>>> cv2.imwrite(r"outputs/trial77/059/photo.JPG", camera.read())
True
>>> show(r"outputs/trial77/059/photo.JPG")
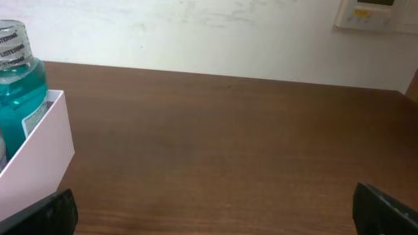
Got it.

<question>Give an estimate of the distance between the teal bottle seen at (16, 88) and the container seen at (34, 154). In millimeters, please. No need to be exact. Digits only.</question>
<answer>60</answer>
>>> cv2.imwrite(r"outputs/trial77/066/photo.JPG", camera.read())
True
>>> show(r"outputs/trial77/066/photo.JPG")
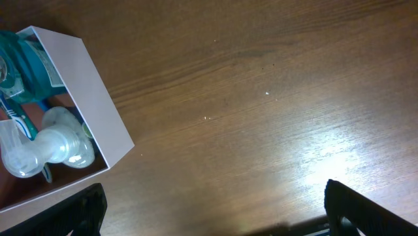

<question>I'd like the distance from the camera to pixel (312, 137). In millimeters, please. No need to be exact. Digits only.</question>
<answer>357</answer>
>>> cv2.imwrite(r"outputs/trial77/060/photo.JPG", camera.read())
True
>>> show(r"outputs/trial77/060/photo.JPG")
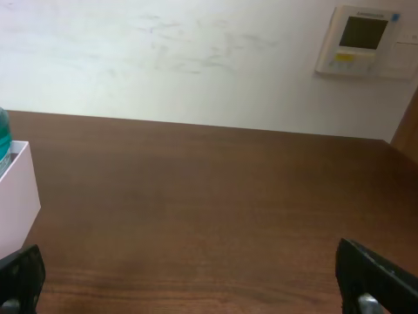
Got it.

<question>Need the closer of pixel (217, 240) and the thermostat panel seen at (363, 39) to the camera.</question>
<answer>pixel (217, 240)</answer>
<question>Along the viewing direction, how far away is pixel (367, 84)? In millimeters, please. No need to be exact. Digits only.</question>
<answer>636</answer>
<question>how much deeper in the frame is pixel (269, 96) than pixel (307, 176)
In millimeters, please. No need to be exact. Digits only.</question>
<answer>107</answer>
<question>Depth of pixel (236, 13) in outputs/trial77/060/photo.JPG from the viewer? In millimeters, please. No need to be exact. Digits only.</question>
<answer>527</answer>
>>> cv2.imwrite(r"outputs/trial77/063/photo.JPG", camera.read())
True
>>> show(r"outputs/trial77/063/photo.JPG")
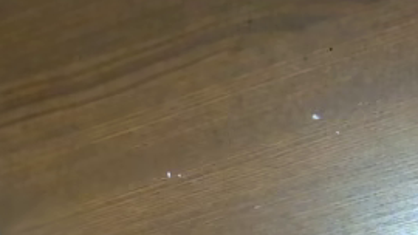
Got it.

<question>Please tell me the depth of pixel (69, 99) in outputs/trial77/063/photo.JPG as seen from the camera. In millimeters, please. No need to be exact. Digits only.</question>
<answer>341</answer>
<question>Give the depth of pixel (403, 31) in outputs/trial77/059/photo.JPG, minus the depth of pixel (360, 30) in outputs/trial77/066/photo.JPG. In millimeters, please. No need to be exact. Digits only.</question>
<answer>262</answer>
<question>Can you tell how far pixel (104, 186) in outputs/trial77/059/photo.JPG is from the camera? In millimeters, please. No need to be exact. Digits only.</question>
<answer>311</answer>
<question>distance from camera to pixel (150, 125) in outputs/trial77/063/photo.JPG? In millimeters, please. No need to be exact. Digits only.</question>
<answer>346</answer>
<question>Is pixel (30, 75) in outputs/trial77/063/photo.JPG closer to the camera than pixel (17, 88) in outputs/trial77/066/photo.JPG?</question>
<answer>No.</answer>
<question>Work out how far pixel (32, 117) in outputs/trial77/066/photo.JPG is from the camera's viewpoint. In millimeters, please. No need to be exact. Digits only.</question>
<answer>260</answer>
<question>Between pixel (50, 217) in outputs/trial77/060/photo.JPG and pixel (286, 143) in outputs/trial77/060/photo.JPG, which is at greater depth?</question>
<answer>pixel (286, 143) in outputs/trial77/060/photo.JPG</answer>
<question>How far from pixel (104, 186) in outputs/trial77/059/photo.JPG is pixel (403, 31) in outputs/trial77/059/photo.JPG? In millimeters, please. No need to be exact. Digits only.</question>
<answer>672</answer>
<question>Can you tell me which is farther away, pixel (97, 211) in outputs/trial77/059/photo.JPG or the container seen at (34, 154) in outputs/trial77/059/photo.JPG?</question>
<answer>pixel (97, 211) in outputs/trial77/059/photo.JPG</answer>
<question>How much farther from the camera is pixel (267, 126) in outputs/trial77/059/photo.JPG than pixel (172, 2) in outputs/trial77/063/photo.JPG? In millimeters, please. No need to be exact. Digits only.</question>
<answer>126</answer>
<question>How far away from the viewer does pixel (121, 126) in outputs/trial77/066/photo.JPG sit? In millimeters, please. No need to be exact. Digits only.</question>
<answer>345</answer>
